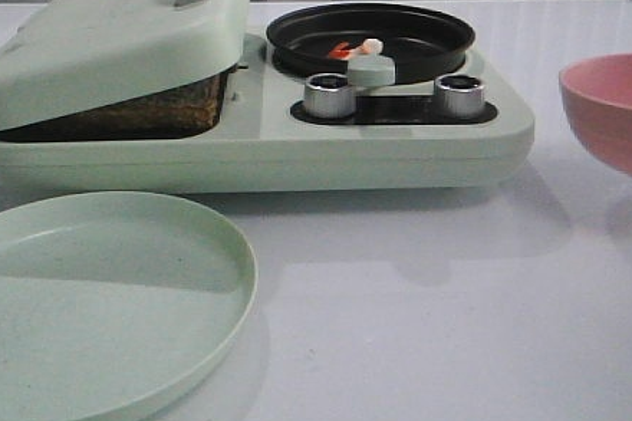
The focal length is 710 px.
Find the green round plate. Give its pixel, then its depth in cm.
(73, 318), 35.3 cm
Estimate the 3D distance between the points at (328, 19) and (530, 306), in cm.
34.1
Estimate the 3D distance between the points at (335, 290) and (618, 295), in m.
0.15
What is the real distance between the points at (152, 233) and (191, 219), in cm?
2.7
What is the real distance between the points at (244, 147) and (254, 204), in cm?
6.5
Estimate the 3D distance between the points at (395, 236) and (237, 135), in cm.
11.6
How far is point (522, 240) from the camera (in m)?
0.43
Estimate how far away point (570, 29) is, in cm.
87.0
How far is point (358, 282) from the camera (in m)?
0.40
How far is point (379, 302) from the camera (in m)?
0.38
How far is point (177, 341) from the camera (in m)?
0.34
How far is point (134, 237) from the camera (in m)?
0.42
